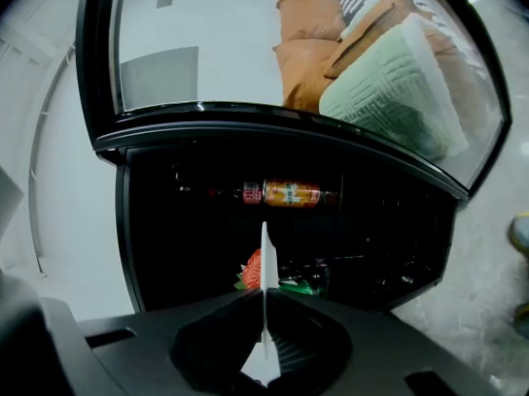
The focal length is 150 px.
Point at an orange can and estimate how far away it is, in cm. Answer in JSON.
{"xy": [280, 193], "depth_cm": 27.3}
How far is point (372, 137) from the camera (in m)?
0.16
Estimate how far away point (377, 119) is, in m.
0.28
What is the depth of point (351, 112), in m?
0.31
